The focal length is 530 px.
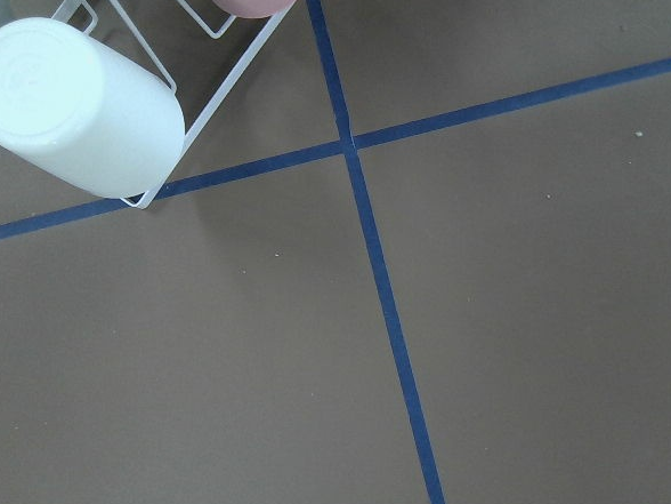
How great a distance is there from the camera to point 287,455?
0.367 metres

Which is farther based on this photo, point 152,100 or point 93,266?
point 93,266

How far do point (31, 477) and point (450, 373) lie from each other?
0.302 metres

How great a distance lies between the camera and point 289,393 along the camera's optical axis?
14.50 inches

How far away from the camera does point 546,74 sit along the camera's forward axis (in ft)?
1.204

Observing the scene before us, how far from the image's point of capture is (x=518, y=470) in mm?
361

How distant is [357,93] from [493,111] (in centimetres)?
9.5

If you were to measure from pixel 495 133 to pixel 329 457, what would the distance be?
252mm

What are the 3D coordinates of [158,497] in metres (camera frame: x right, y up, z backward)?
(-0.123, -0.170, -0.370)

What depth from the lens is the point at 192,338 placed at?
0.372m

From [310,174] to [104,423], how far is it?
0.226 m

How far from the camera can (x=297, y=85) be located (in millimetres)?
374

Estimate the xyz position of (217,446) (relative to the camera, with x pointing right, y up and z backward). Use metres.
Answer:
(-0.082, -0.134, -0.369)

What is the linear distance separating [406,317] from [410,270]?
32 millimetres

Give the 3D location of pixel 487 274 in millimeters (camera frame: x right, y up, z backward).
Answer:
(105, -16, -365)

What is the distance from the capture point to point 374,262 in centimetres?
36.8

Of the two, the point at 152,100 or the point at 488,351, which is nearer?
the point at 152,100

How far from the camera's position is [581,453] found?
360 mm

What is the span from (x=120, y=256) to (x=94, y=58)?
0.184 meters

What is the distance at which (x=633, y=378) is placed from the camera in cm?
35.9
